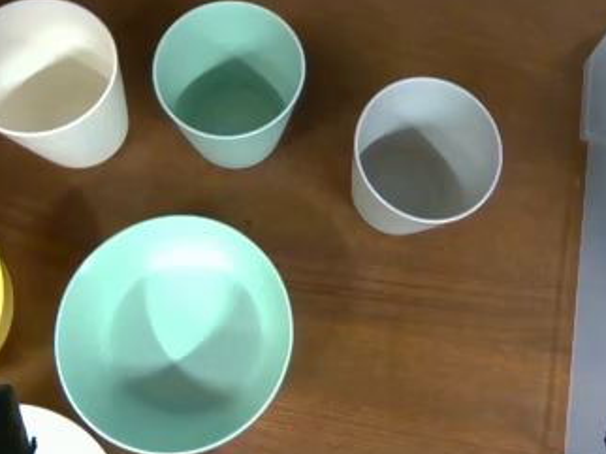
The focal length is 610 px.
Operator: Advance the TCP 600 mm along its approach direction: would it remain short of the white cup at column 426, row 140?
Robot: no
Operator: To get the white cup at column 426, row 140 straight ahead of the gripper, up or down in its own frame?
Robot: down
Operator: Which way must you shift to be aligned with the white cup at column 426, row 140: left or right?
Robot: right
